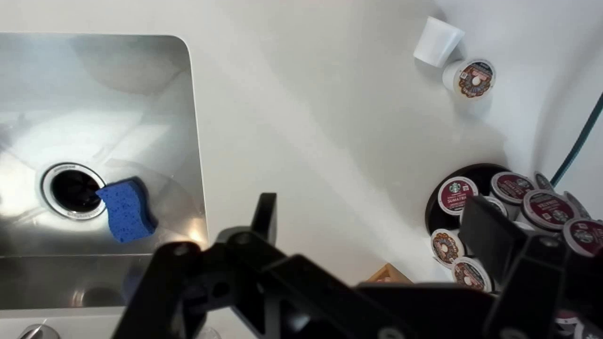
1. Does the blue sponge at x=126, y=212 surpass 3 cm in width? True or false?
True.
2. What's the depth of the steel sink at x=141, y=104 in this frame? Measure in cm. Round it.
Around 44 cm.
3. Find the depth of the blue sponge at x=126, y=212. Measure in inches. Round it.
Maybe 20 in.
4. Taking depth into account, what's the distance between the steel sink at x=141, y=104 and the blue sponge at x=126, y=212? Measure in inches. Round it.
The distance is about 6 in.
